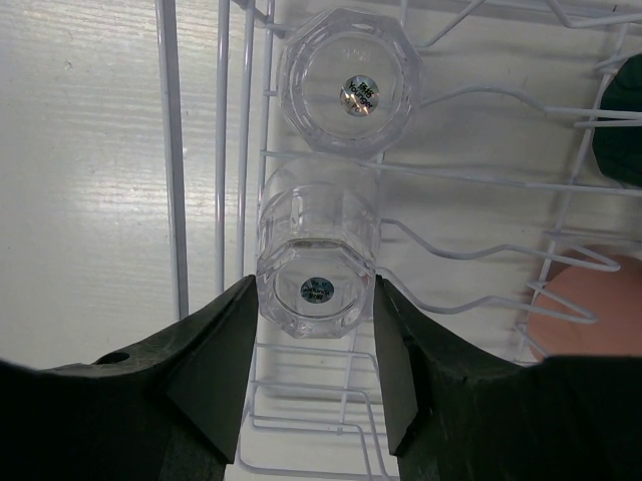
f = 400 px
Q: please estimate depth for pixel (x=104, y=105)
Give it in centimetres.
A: It's 21 centimetres away.
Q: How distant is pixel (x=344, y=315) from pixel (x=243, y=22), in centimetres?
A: roughly 16 centimetres
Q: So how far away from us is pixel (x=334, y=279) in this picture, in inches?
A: About 6 inches.
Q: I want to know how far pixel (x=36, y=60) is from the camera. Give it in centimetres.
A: Estimated at 20 centimetres.
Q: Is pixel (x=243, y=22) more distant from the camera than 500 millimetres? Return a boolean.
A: false
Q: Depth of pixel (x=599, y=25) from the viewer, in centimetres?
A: It's roughly 21 centimetres from the lens.
